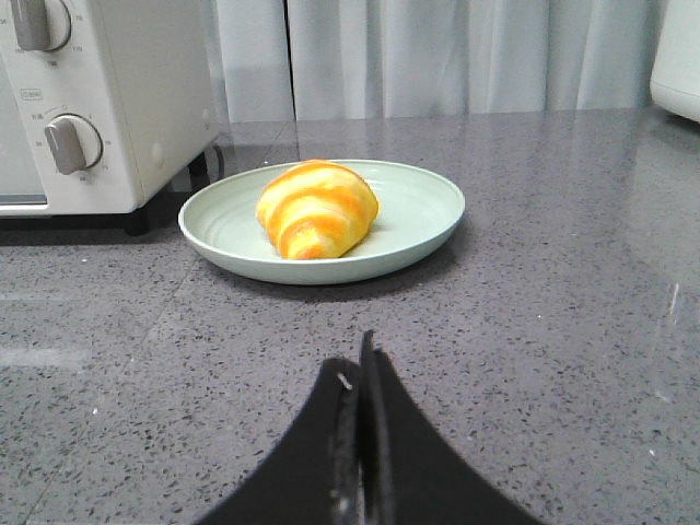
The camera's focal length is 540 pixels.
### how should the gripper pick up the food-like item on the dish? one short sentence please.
close the jaws gently around its middle and lift it straight up so it doesn't get squashed.

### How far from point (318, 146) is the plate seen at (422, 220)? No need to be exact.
Roughly 27 centimetres.

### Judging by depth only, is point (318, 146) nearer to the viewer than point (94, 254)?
No.

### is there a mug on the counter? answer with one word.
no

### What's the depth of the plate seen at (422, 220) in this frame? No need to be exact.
Roughly 39 centimetres.

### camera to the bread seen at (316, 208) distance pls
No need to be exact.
Roughly 34 centimetres.

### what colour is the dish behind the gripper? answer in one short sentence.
the dish is a pale green.

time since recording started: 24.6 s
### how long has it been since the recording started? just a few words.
24.6 seconds

